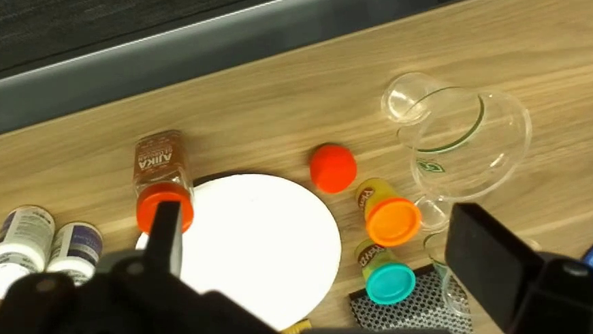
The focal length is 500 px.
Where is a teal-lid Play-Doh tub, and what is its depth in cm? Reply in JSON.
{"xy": [389, 282], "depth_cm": 51.2}
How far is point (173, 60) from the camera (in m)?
1.336
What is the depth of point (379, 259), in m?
0.518
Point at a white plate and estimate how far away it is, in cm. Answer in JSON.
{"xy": [261, 243], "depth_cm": 53.0}
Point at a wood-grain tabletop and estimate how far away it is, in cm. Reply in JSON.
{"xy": [261, 106], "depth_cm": 46.3}
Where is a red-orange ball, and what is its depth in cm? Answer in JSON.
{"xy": [332, 168], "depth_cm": 45.5}
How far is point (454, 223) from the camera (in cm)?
15.6
